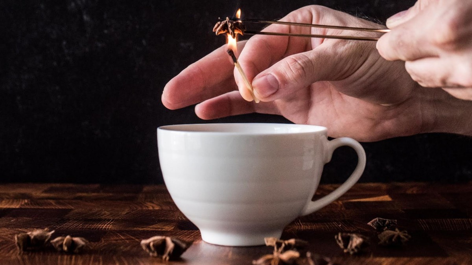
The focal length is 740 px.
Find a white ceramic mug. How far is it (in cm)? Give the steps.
Location: (247, 176)
Edges: (164, 178), (362, 171)
Size in pixels = √((362 - 164)² + (178 - 171)²) = 198 px
True size ≈ 11.8 cm
Depth = focal length × true size / size in pixels = 740 × 11.8 / 198 = 44.1 cm
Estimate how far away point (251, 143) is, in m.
0.426
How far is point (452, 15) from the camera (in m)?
0.398
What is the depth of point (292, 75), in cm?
49.8
